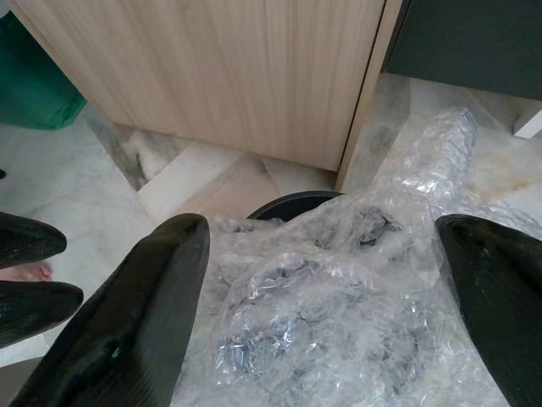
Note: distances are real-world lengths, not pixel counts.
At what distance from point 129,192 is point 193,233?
2.637 ft

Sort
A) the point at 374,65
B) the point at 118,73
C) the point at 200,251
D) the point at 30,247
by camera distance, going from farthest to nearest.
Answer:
the point at 118,73 > the point at 374,65 > the point at 30,247 > the point at 200,251

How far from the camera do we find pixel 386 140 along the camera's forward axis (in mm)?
829

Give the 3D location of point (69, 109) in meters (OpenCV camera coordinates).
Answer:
(-0.532, -0.254, 0.903)

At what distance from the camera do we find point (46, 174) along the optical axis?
0.87 metres

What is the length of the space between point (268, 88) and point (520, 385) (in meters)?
0.51

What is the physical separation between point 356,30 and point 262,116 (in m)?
0.24

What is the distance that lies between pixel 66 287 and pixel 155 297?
0.14 meters

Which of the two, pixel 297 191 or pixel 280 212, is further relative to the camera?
pixel 297 191

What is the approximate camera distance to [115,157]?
0.86m

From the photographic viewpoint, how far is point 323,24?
0.39 m

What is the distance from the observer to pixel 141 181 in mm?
830

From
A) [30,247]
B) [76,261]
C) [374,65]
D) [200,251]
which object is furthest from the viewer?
[76,261]

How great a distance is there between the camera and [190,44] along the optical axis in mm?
482

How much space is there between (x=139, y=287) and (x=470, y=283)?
0.07 meters

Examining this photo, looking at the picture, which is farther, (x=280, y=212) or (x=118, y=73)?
(x=118, y=73)

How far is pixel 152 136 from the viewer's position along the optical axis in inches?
34.32

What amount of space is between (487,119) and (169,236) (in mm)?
966

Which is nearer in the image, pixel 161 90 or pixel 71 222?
pixel 161 90

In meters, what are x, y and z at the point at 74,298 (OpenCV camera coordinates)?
(-0.099, 0.047, 0.173)

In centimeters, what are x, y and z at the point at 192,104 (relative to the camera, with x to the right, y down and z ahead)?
(-14.4, -18.5, 62.9)

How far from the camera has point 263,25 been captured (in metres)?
0.41

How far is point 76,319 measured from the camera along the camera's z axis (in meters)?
0.06
